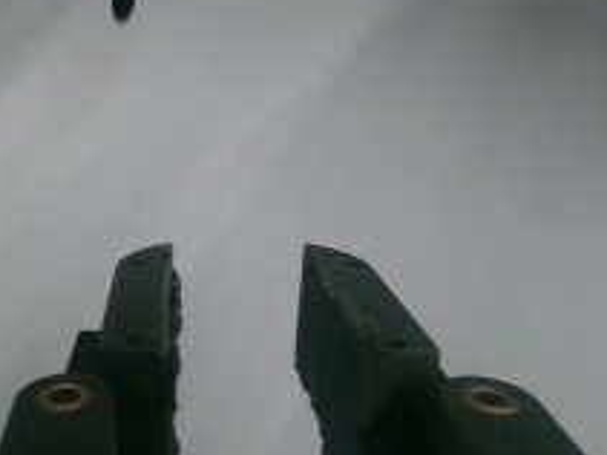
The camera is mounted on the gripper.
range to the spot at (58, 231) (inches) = 7.6
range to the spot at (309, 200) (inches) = 8.9
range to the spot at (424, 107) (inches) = 10.4
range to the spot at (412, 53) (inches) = 11.0
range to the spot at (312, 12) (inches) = 11.1
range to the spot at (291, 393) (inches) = 7.3
